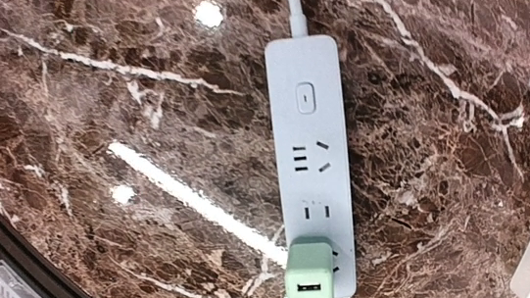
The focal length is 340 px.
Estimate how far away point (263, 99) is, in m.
0.225
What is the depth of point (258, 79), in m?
0.222
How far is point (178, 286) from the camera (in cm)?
26.5
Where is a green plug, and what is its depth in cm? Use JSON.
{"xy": [309, 278], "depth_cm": 17.2}
